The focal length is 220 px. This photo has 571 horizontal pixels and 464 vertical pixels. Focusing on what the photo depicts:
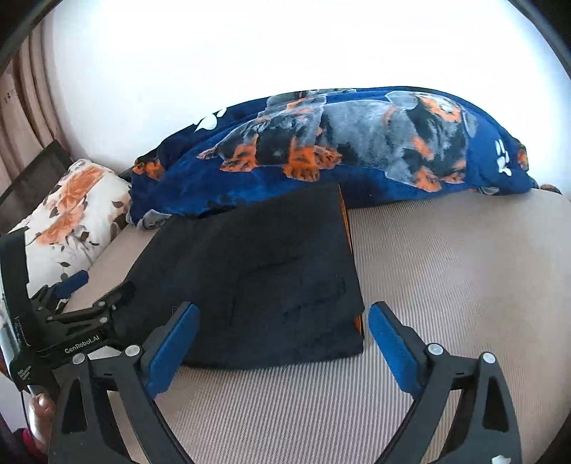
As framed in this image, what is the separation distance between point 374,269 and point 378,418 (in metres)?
0.14

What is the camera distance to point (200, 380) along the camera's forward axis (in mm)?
162

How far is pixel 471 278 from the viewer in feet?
0.54

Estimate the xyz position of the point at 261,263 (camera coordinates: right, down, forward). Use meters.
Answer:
(-0.021, 0.019, 0.205)

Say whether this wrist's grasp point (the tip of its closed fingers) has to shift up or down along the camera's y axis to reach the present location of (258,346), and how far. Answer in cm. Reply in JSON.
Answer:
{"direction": "down", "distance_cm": 4.1}

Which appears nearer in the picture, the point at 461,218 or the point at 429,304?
the point at 429,304

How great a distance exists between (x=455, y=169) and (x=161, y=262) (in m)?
0.42

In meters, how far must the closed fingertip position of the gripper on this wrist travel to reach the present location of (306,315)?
0.03

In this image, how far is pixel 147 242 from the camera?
1.217 ft

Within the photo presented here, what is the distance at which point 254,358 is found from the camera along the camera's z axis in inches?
5.76

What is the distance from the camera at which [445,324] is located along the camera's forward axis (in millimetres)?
145

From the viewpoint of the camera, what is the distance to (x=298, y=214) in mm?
222

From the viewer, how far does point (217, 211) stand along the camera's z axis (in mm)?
343

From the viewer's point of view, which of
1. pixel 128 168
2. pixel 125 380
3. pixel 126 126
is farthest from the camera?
pixel 128 168

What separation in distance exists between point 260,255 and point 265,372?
10.8cm

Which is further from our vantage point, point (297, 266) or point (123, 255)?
point (123, 255)

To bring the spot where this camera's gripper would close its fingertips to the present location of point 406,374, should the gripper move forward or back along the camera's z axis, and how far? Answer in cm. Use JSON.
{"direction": "back", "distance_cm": 6.5}

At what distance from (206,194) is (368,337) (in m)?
0.30

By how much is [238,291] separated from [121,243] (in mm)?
398

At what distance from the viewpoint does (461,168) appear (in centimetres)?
21.8

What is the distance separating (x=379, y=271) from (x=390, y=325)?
5.27 inches

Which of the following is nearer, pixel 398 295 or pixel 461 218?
pixel 398 295

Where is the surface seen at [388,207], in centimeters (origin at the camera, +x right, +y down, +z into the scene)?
(14.4, -4.8, 27.7)

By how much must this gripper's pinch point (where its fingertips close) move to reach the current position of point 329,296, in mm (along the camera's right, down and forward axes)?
(31, 1, 21)

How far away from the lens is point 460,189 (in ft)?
0.82

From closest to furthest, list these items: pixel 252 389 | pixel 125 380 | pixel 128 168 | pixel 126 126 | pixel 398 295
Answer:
1. pixel 125 380
2. pixel 252 389
3. pixel 398 295
4. pixel 126 126
5. pixel 128 168

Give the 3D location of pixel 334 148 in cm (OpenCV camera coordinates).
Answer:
(6.3, -11.8, 25.2)
